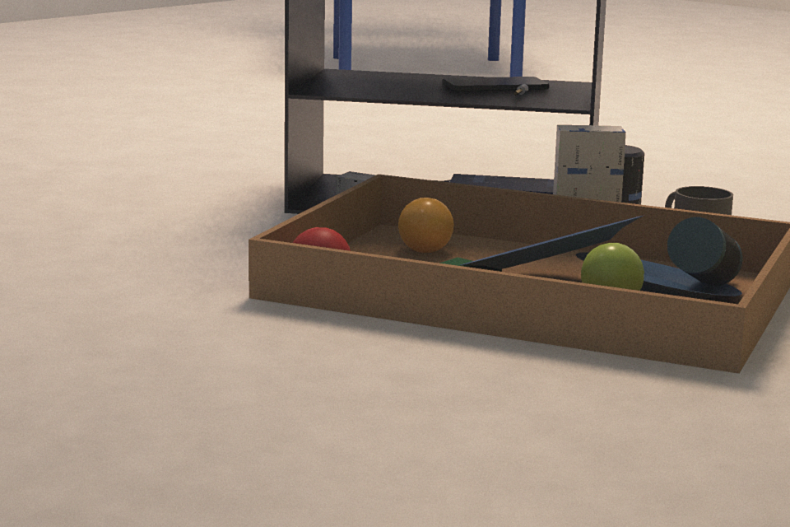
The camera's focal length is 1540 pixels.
Need depth of the bottle at 704,251 from the camera.

1.84m.

What's the camera depth reading for point 355,47?

3.93m.

Is the gap between the camera and the phone at 494,83 smaller than 3m?

Yep.

How do the plate at 553,246 and point 377,163 compare, which is closer to the camera?

The plate at 553,246.

